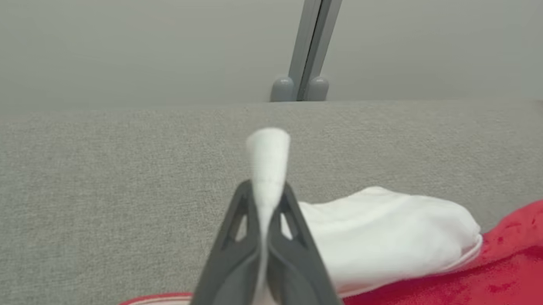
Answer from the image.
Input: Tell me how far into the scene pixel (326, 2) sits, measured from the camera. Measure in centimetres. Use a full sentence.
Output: The depth of pixel (326, 2) is 62.7 cm.
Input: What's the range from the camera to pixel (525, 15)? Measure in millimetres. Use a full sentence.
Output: Seen from the camera, pixel (525, 15) lies at a depth of 736 mm.
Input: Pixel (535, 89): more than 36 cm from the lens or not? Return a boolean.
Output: true
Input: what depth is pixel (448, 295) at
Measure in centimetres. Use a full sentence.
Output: The depth of pixel (448, 295) is 20.6 cm.
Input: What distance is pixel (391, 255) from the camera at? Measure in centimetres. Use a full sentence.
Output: From the lens, pixel (391, 255) is about 13.7 cm away.
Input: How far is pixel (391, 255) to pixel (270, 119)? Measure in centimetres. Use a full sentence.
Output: Taking depth into account, pixel (391, 255) and pixel (270, 119) are 23.1 cm apart.
